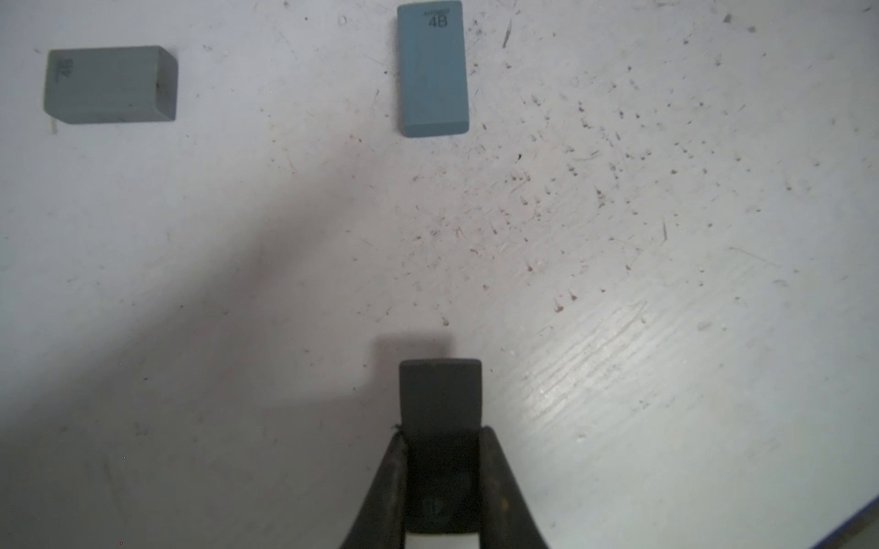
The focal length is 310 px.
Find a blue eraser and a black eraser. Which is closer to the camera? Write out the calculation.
Blue eraser: at (432, 72), depth ≈ 11.3 cm
Black eraser: at (439, 405), depth ≈ 8.9 cm
Depths: 8.9 < 11.3
Answer: black eraser
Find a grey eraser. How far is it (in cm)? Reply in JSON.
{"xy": [110, 84], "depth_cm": 11.7}
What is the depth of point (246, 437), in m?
0.116
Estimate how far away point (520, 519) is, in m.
0.062
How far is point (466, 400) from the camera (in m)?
0.090
